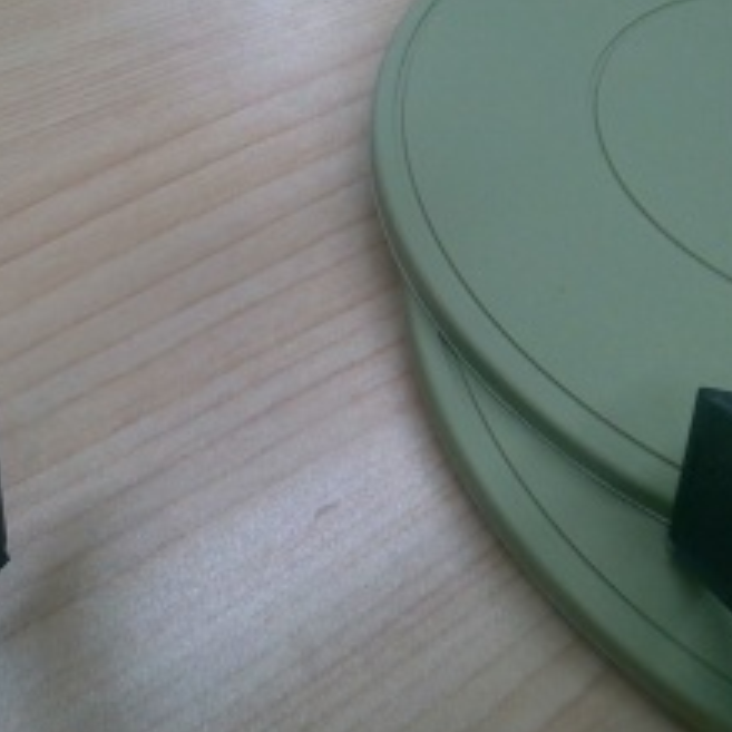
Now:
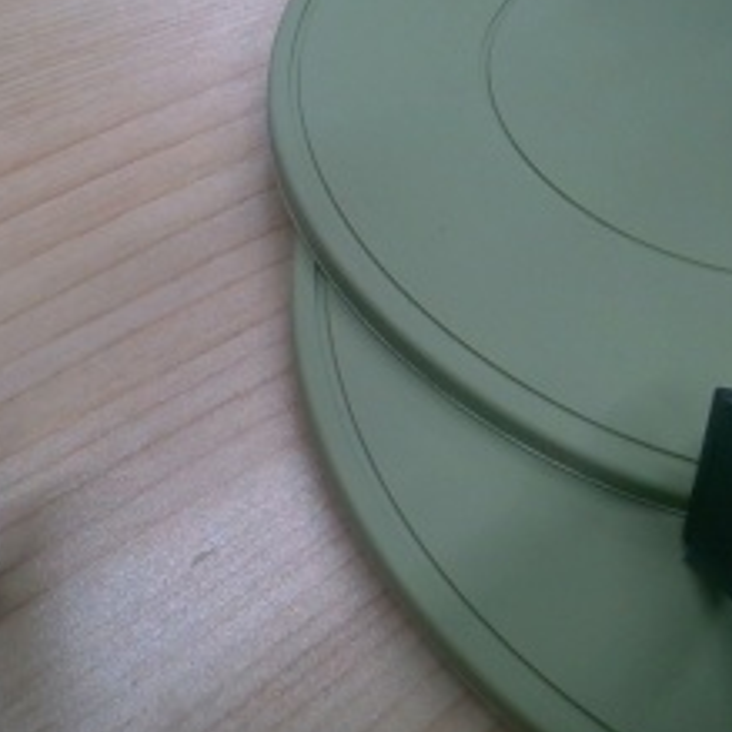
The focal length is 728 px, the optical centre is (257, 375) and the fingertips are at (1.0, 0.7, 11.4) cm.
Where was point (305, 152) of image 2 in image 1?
[402, 162]
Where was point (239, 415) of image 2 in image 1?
[354, 382]
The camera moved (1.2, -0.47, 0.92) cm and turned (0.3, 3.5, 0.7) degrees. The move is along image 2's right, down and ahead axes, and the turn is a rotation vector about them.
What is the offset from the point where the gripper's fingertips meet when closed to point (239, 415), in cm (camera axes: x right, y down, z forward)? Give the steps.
Match in image 1: (354, 382)
Lens distortion: small
With the camera's turn undone = (354, 382) rotated by (-0.3, -3.5, -0.7) degrees = (309, 385)
Disparity in x = 309 - 239 = 70 px
Pixels from centre = 309 - 257 = 52 px
Depth = (focal length × move right - pixels from centre × move ahead) / disparity = (728 × 1.2 - 52 × 0.92) / 70 = (873.6 - 47.84) / 70 = 825.76 / 70 = 11.8 cm
Right of the camera = (x - centre x) × depth / focal length = (239 - 257) × 11.8 / 728 = -0.3 cm
Down from the camera = (y - centre y) × depth / focal length = (415 - 375) × 11.8 / 728 = 0.6 cm
Offset = (right, down, depth) - fingertips = (-0.3, 0.6, 11.8) - (1.0, 0.7, 11.4) = (-1.3, -0.1, 0.4) cm
If I closed now, would that point be between the fingertips? yes
